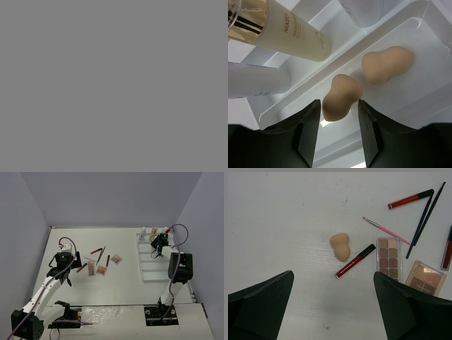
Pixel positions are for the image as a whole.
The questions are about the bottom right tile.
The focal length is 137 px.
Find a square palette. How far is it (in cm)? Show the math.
Location: (424, 279)
Endpoints: (410, 271), (442, 286)
Size in pixels = √((442 − 410)² + (286 − 271)²) = 35 px
Physical size ≈ 7.3 cm
Depth = focal length × physical size ÷ size in pixels = 137 × 7.3 ÷ 35 = 28.6 cm
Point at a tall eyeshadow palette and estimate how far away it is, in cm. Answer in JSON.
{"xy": [388, 257], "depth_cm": 28.9}
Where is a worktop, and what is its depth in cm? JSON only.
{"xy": [280, 214], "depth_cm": 30.1}
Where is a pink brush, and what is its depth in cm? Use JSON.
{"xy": [387, 230], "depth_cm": 29.6}
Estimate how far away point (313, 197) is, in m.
0.305
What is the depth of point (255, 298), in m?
0.083
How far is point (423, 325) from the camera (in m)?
0.064
